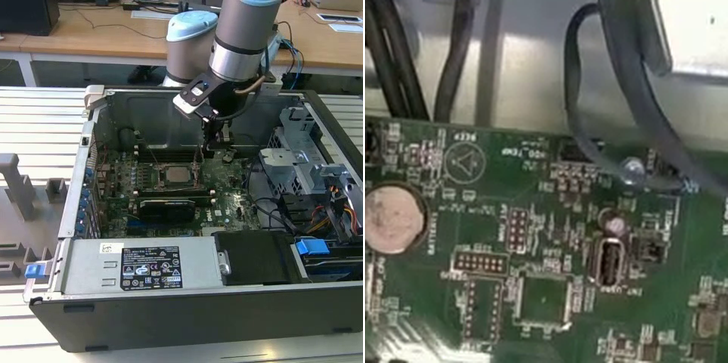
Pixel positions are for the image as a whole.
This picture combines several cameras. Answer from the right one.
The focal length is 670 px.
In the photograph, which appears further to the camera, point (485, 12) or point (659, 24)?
point (485, 12)

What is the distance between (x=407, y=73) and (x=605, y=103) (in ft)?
0.21

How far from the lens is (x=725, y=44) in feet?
0.41

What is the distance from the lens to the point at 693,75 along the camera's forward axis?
0.411ft

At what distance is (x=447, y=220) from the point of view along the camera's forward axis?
0.665 ft

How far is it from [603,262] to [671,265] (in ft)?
0.08

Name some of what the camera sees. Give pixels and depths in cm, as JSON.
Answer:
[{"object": "green motherboard", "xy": [541, 302], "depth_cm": 20.6}, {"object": "round coin battery", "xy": [392, 218], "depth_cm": 19.6}]

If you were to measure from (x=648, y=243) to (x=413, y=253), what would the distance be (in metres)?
0.07

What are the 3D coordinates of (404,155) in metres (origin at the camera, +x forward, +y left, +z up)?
(0.201, 0.043, 0.008)

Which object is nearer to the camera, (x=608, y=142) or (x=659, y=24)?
(x=659, y=24)

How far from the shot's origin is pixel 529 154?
204mm

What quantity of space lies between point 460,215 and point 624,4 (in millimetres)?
92

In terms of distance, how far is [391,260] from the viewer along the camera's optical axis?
0.20 metres

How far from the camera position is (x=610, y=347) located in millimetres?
207

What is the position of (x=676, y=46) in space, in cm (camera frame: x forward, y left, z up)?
(12.3, -2.3, 2.4)

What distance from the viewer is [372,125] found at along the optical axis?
0.613 feet

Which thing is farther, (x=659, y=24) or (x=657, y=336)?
(x=657, y=336)

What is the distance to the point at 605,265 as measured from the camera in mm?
195
